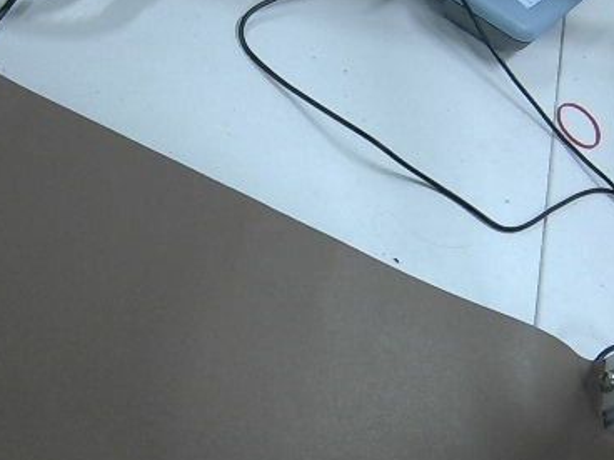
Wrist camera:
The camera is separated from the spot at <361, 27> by 22.0 inches.
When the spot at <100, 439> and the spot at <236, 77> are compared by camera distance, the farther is the spot at <236, 77>.
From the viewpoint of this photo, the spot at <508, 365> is 12.5 inches away.
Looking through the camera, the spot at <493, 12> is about 22.9 inches away.
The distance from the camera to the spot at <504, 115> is 22.7 inches.
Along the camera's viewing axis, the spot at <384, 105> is 20.8 inches out.
